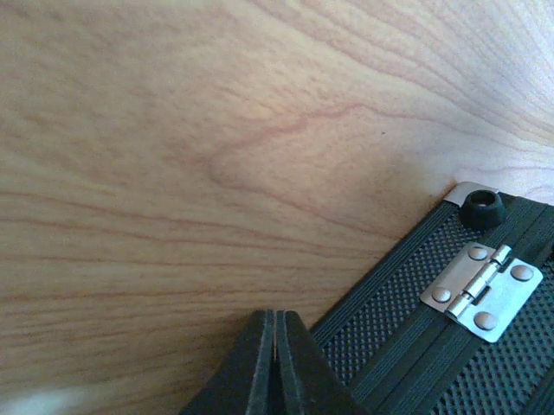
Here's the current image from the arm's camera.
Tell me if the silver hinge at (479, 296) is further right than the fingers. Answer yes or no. yes
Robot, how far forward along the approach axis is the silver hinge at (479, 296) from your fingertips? approximately 0.6 inches
